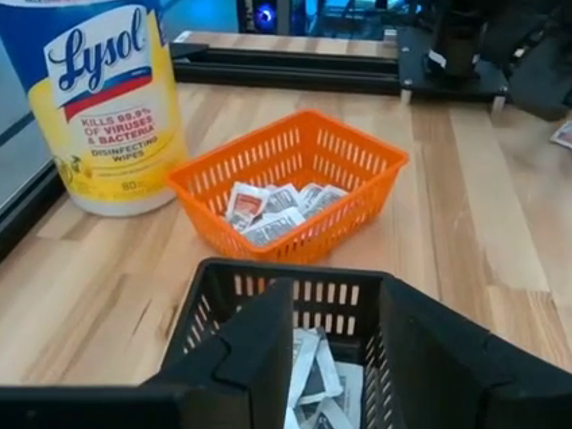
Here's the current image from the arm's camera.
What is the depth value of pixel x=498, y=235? 351 mm
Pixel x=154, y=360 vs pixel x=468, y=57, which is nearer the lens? pixel x=154, y=360
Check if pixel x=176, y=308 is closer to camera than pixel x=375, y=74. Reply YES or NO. YES
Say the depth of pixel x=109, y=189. 356 mm
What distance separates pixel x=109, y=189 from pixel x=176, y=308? 119 mm
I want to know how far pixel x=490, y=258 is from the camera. 332 mm
